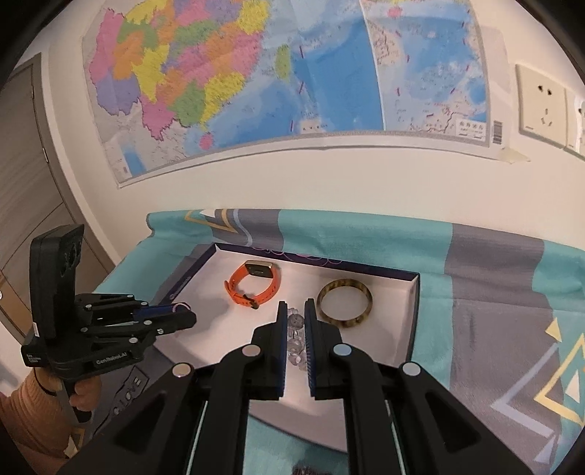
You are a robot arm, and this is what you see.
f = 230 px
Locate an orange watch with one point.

(256, 285)

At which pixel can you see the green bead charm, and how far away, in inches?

I don't see any green bead charm in this image.

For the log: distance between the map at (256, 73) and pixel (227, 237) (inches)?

about 11.7 inches

